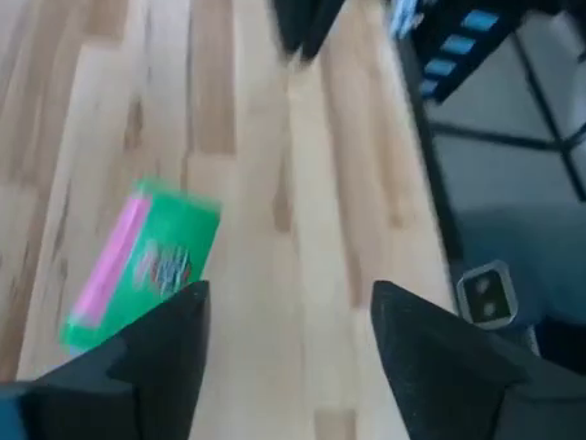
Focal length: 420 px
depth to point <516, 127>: 176.8 cm
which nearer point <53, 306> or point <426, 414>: point <426, 414>
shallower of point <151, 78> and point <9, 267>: point <9, 267>
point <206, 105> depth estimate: 34.8 cm
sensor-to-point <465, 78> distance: 67.2 cm
